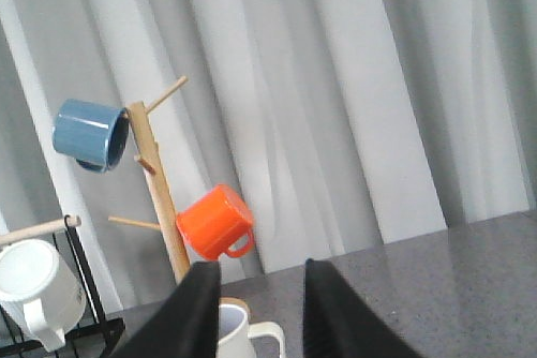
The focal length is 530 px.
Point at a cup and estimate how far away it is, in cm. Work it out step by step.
Position in the image: (30, 280)
Edge pixels: (6, 248), (68, 330)
Apparent size = sqrt((68 - 6)^2 + (330 - 248)^2) = 103 px
True size ≈ 11.5 cm
Depth = focal length * true size / apparent size = 530 * 11.5 / 103 = 59.2 cm
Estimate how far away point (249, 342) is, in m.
0.428
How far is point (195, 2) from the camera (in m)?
0.718
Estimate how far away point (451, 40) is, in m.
0.712
